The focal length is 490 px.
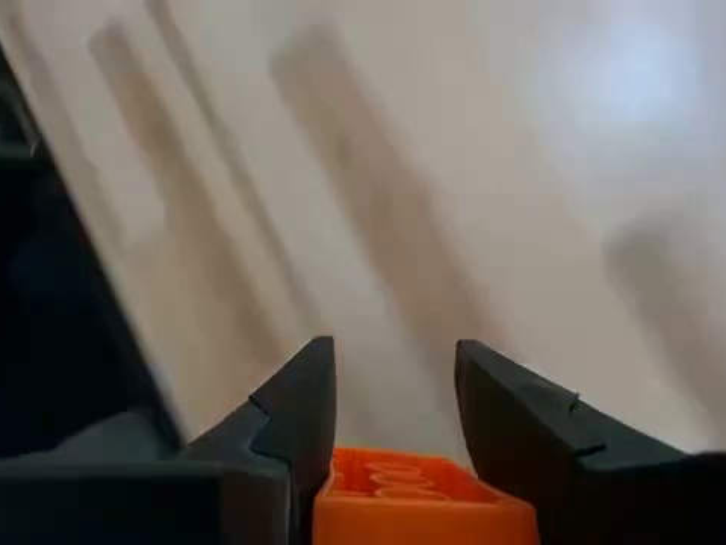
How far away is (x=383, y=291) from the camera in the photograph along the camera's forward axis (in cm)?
23.5

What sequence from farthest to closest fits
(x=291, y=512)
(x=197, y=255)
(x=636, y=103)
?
(x=197, y=255) → (x=636, y=103) → (x=291, y=512)

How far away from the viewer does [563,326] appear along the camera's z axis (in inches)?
8.32

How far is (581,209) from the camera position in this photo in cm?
20.5

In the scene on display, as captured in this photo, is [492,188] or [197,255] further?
[197,255]

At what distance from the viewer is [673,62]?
19.1 cm

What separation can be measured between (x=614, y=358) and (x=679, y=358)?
2.4 centimetres

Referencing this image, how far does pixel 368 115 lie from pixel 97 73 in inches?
6.57

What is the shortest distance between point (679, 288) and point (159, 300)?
255 mm

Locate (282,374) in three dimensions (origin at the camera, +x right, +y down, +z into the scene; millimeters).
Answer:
(-14, 18, 86)

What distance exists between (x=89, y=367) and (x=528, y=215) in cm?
26.7

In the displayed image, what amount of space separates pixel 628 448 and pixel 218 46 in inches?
10.21

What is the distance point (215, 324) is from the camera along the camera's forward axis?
0.267m

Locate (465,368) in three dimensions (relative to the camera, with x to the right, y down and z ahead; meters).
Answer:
(0.020, 0.019, 0.097)

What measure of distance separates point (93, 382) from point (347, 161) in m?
0.209

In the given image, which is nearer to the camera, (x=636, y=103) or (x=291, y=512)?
(x=291, y=512)

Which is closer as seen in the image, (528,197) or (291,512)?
(291,512)

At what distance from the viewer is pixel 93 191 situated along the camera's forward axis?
28.5 centimetres

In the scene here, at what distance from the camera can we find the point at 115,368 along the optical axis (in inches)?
11.46

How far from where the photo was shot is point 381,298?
0.773 feet

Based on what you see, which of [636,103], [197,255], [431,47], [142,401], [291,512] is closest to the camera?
[291,512]

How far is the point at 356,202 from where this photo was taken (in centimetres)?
23.6

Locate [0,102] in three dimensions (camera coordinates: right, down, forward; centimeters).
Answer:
(-20.4, -9.6, 26.9)
